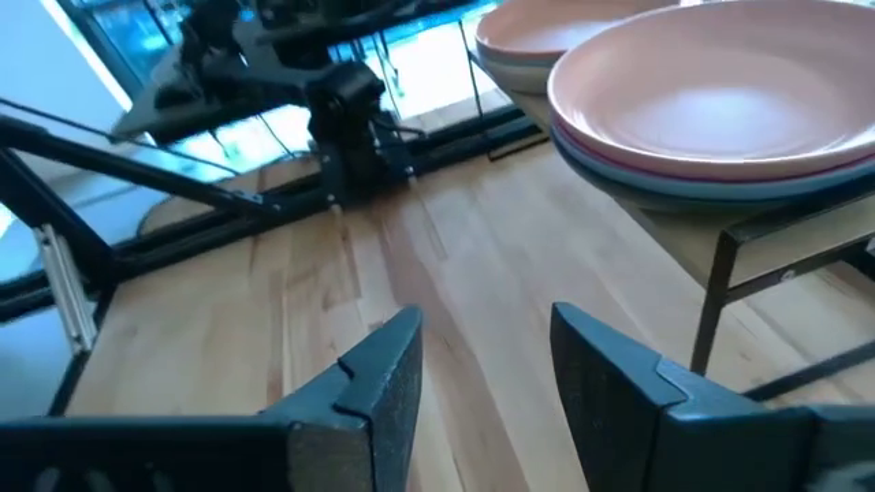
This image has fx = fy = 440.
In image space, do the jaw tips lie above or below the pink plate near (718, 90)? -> In the frame, the jaw tips are below the pink plate near (718, 90).
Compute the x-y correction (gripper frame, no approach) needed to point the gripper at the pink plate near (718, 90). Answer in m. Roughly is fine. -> You'd move 0.17 meters right and 0.05 meters up.
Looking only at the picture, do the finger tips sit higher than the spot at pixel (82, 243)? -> No.
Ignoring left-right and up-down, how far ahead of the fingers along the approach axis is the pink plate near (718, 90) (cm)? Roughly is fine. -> 21 centimeters more.
